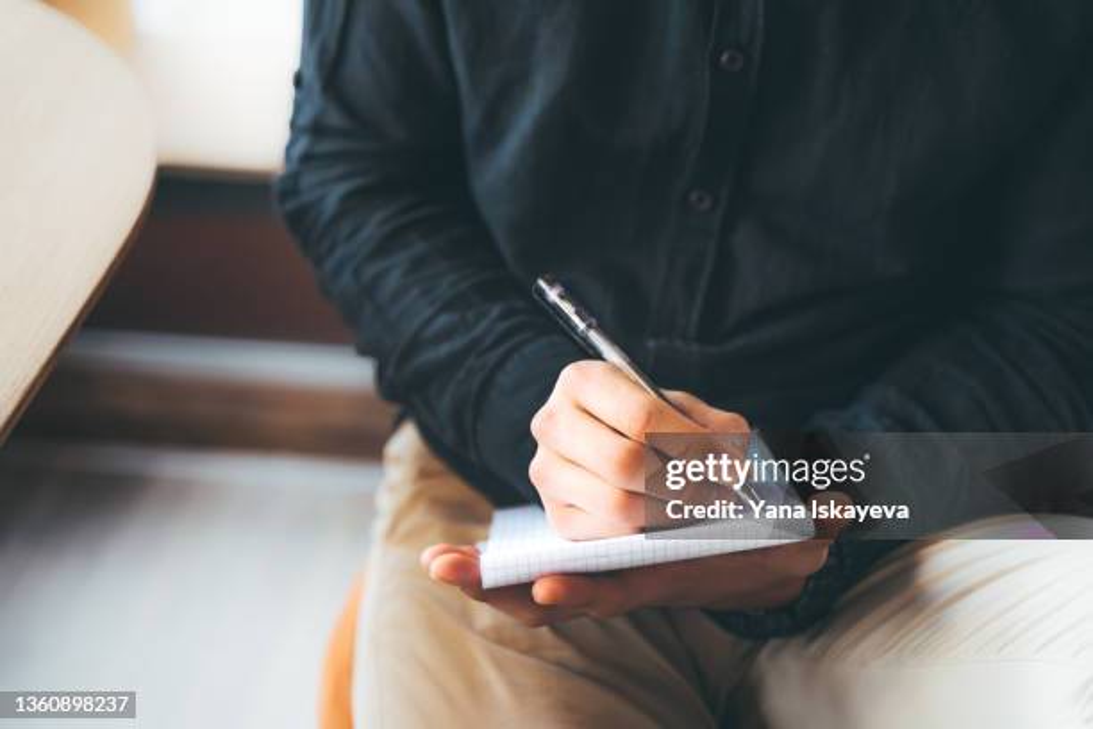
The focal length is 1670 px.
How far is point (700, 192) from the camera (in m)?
0.760
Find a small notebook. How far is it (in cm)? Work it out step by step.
Location: (618, 553)
Edge pixels: (483, 553), (811, 531)
Size in the image = √((811 − 483)² + (553 − 531)²) = 329 px
Real size ≈ 13.0 cm
Distance = focal length × real size ÷ size in the image = 1670 × 13.0 ÷ 329 = 66.0 cm
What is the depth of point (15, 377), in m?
0.533
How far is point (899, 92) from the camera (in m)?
0.740
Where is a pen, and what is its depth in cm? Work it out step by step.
Location: (599, 342)
Edge pixels: (536, 279), (754, 495)
Size in the image = √((754 − 536)² + (495 − 279)²) = 307 px
Real size ≈ 13.0 cm
Distance = focal length × real size ÷ size in the image = 1670 × 13.0 ÷ 307 = 70.7 cm
